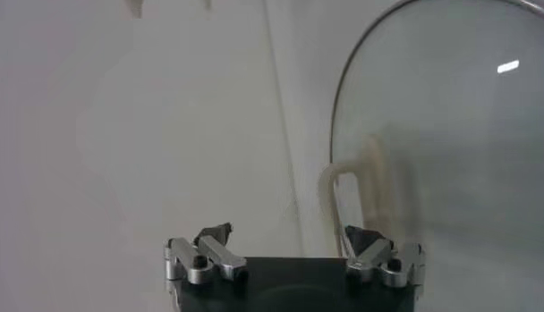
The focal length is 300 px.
> Is the point at (325, 79) farther from the camera than the point at (491, 144), or is it the other way around?
The point at (325, 79) is further.
> I'm checking: the point at (403, 65) further than 11 in from the camera? Return a boolean.
False
> farther from camera: the point at (209, 80) than the point at (525, 266)? Return a boolean.
True
